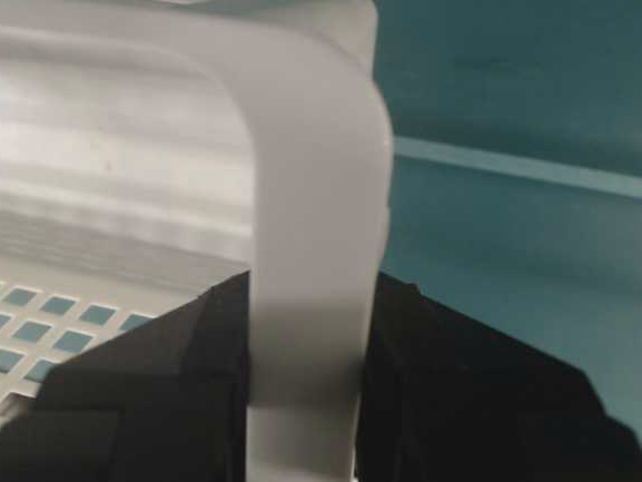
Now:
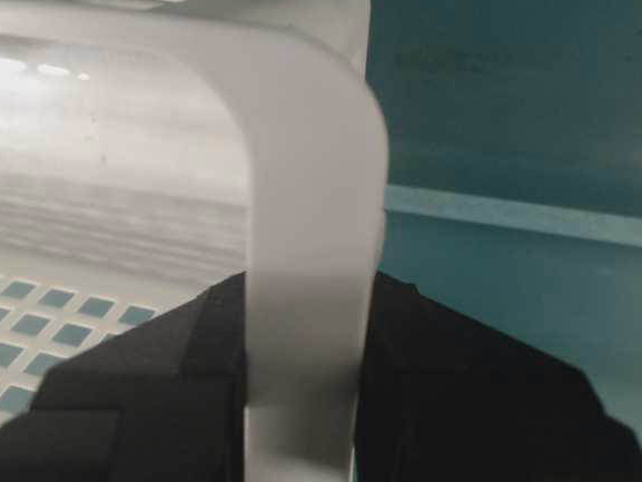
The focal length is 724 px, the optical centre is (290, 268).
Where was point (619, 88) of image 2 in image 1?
[617, 88]
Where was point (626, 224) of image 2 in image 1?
[619, 180]
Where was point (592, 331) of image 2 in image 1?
[594, 257]
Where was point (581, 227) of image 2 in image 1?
[589, 181]
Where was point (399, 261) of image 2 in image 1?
[465, 201]
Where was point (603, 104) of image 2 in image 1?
[607, 98]
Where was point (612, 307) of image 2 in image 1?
[608, 240]
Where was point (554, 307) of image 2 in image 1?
[569, 239]
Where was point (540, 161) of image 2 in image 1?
[564, 135]
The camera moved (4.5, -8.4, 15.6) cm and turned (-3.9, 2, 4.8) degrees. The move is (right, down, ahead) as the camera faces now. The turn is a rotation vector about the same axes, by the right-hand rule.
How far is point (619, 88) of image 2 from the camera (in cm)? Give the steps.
Same point in image 1: (617, 88)
Lens distortion: small
Corrected for the turn = (617, 88) rotated by (3.9, -2, -4.8) degrees = (575, 12)
Parallax in y = 12 - 88 = -76 px
Pixels from centre = 12 - 268 = -256 px
Depth = (focal length * move down - pixels from centre * move ahead) / parallax = (724 * (-8.4) - (-256) * 15.6) / (-76) = (-6081.6 - (-3993.6)) / (-76) = -2088 / (-76) = 27.5 cm
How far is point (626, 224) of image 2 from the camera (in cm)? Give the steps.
Same point in image 1: (619, 180)
Lens distortion: small
Corrected for the turn = (619, 180) rotated by (3.9, -2, -4.8) degrees = (582, 105)
Parallax in y = 105 - 224 = -119 px
Pixels from centre = 105 - 268 = -163 px
Depth = (focal length * move down - pixels from centre * move ahead) / parallax = (724 * (-8.4) - (-163) * 15.6) / (-119) = (-6081.6 - (-2542.8)) / (-119) = -3538.8 / (-119) = 29.7 cm
